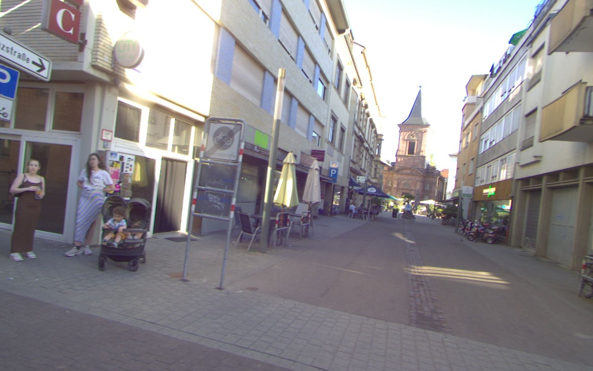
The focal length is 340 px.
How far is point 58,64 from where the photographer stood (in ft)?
19.6

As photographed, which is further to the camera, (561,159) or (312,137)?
(312,137)

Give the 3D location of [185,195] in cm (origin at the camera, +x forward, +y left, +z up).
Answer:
(973, 315, -28)

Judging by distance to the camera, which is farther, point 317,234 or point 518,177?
point 518,177

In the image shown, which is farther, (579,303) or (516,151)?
(516,151)

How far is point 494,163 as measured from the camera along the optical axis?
25.4 m

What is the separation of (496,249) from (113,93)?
60.0 feet

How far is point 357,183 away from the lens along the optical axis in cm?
3748

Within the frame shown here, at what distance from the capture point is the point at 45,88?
7038 millimetres

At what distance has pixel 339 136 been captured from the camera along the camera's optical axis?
27.9 m

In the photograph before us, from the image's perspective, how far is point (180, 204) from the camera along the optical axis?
958 cm

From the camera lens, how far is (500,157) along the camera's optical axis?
935 inches

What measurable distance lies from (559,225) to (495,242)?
5.83 metres

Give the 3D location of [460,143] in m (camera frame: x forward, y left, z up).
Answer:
(44.34, -20.84, 5.14)

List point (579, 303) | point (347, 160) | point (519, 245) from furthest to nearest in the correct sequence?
point (347, 160)
point (519, 245)
point (579, 303)

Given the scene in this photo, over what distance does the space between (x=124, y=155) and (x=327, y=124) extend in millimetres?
17466

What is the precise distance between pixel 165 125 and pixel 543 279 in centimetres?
2496

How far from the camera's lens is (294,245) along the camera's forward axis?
10.5 metres

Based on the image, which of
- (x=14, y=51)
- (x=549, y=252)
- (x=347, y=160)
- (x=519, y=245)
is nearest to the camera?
(x=14, y=51)

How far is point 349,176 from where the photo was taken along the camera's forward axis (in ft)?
115

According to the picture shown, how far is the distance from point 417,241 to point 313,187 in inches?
325

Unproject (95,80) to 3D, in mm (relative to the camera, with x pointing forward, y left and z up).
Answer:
(6316, 3711, 1867)

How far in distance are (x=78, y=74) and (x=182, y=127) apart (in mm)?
3888
